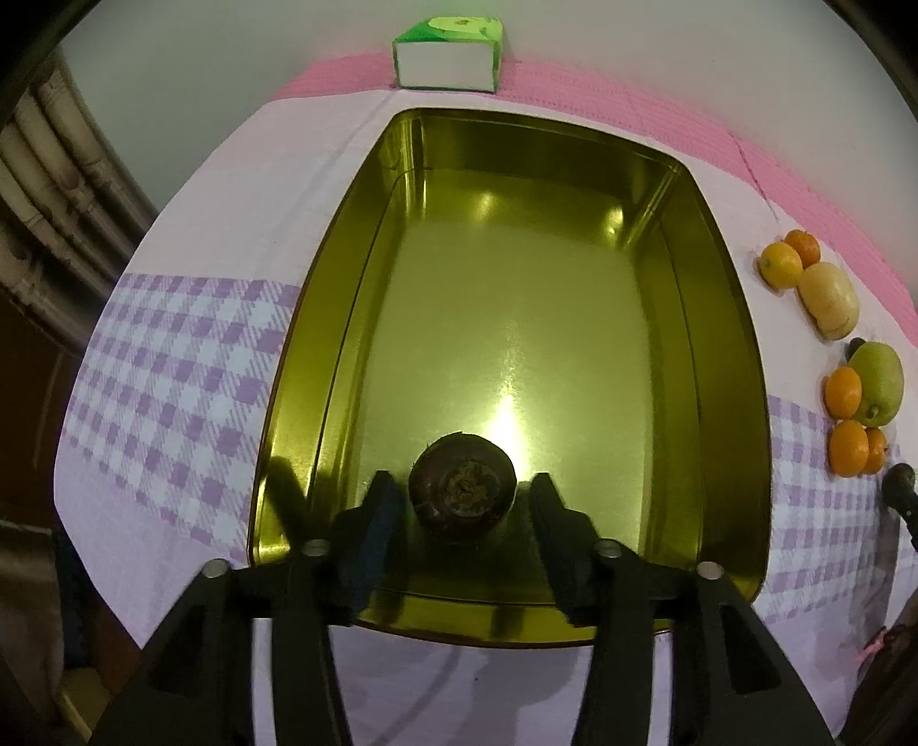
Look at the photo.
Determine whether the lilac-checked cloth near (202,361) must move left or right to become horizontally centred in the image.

right

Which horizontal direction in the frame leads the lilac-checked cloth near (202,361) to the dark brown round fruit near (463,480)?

right

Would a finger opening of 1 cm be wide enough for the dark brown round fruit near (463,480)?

no

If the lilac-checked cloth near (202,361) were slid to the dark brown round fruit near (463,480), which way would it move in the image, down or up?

down

